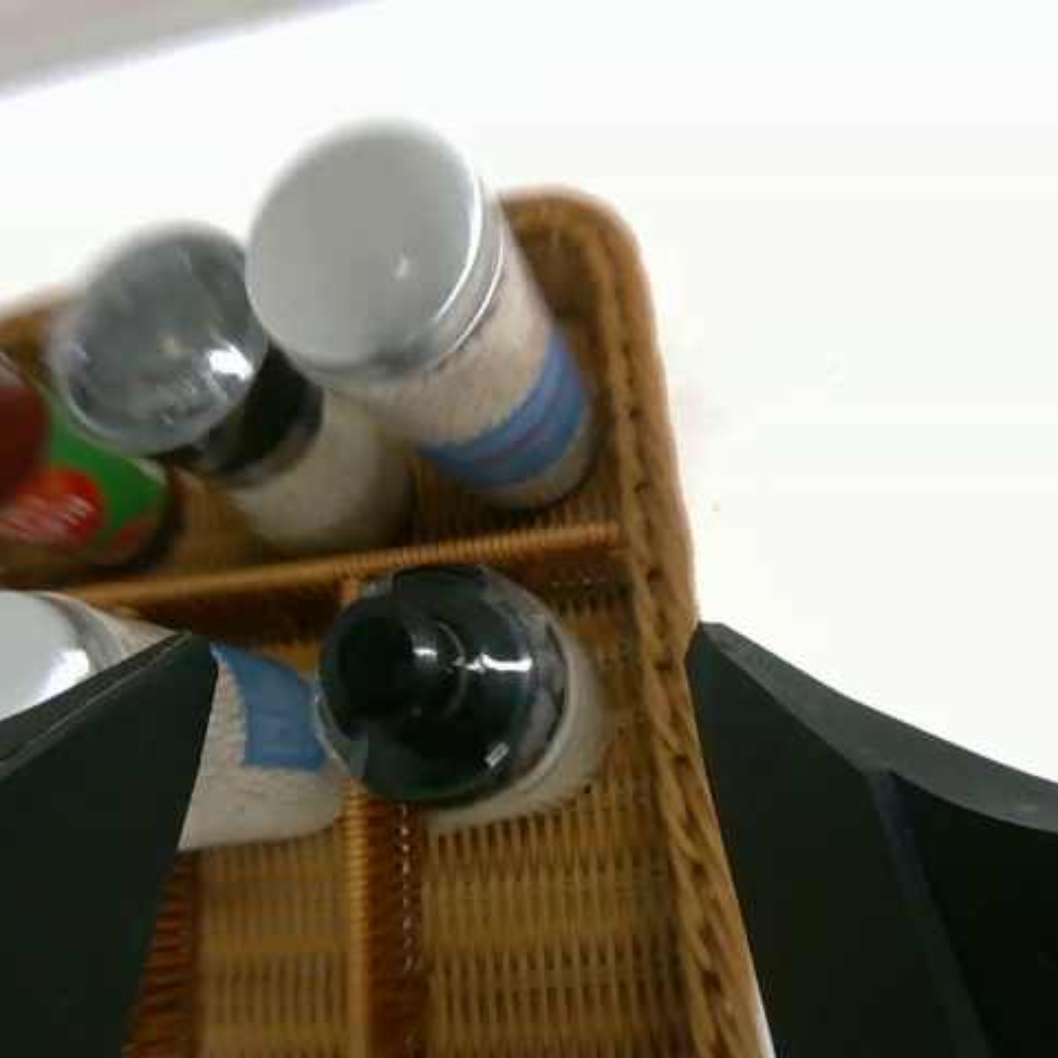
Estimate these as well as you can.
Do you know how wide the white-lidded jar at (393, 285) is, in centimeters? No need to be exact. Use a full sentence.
The width across the white-lidded jar at (393, 285) works out to 5 centimeters.
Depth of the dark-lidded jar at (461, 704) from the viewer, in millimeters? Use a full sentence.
Looking through the camera, the dark-lidded jar at (461, 704) is about 187 millimeters away.
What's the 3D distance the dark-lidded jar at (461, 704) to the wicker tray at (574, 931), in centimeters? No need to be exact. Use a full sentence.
The wicker tray at (574, 931) lies at a distance from the dark-lidded jar at (461, 704) of about 13 centimeters.
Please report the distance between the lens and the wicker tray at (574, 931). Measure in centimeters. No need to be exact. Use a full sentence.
The wicker tray at (574, 931) lies at roughly 28 centimeters from the camera.
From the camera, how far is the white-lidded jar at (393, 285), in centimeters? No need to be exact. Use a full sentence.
The white-lidded jar at (393, 285) lies at roughly 19 centimeters from the camera.
